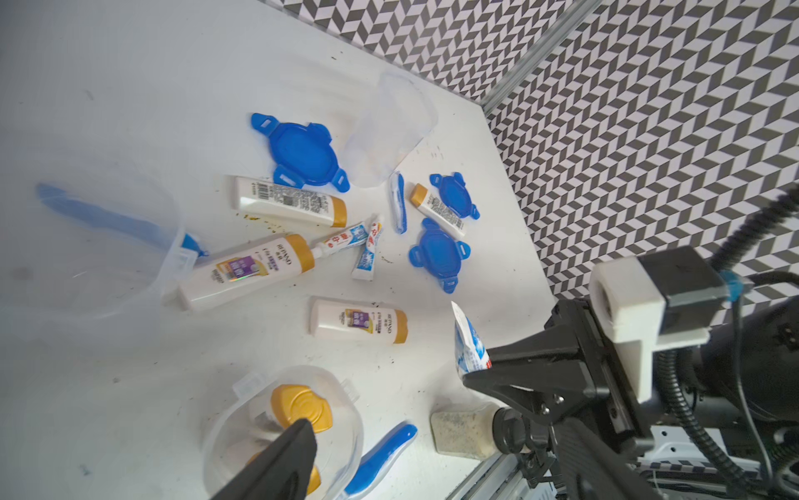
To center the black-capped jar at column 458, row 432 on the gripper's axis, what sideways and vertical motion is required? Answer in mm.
You'd move 39 millimetres right and 223 millimetres down.

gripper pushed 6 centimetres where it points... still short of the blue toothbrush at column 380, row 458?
Yes

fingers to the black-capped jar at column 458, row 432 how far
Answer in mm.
It's 272 millimetres.

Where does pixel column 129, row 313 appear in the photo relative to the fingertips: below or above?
In the photo, pixel column 129, row 313 is above the fingertips.

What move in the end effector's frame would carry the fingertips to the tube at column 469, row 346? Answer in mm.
The TCP reaches the tube at column 469, row 346 after a tool-frame translation of 30 millimetres right, 40 millimetres down and 83 millimetres forward.

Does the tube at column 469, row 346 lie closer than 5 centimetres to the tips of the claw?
No

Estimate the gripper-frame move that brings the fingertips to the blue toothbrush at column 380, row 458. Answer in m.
Shift 0.051 metres left, 0.234 metres down and 0.128 metres forward.

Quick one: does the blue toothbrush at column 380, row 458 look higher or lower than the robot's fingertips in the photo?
The blue toothbrush at column 380, row 458 is lower in the photo.

